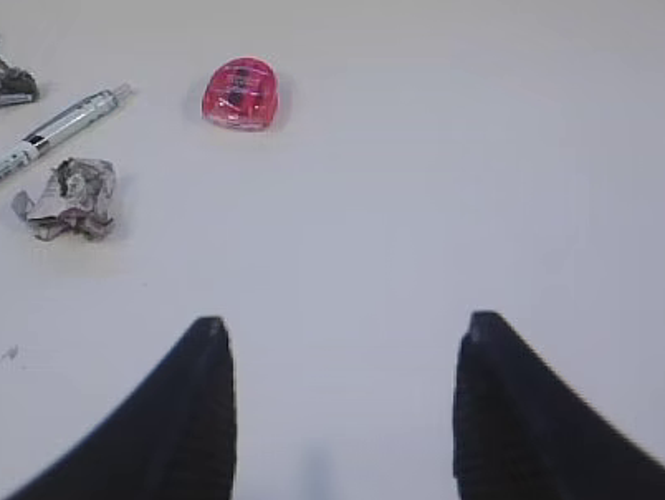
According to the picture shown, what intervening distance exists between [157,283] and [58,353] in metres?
0.05

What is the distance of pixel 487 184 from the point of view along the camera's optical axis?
410mm

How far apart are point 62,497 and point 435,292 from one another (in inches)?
12.17

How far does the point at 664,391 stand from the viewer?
0.35 metres

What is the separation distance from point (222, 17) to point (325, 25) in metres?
0.06

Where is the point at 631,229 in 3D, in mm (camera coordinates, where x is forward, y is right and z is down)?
(394, 145, -10)

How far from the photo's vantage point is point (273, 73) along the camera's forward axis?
1.423 feet

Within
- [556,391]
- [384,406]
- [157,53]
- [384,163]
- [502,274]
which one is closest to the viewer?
[556,391]

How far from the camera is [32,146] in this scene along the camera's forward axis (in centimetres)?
41.3

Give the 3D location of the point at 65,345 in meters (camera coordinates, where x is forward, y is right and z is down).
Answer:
(0.364, -0.116, 0.041)

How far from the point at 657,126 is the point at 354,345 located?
0.681 ft

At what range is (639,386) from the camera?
35.2 centimetres

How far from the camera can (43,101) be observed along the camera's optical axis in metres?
0.44

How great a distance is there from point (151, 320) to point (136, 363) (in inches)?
0.82

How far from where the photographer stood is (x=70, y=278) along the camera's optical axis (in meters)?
0.38

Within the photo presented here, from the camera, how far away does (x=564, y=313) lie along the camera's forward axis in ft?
1.21

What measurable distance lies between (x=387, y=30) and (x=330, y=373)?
0.22 meters

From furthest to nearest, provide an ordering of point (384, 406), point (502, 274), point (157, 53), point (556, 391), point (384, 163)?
point (157, 53) > point (384, 163) > point (502, 274) > point (384, 406) > point (556, 391)

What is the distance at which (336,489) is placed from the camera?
331 millimetres

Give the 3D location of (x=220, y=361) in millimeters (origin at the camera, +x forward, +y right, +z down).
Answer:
(105, -14, 14)

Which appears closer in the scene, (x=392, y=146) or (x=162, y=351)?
(x=162, y=351)

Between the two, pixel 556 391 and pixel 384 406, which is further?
pixel 384 406

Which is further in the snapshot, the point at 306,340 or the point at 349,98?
the point at 349,98
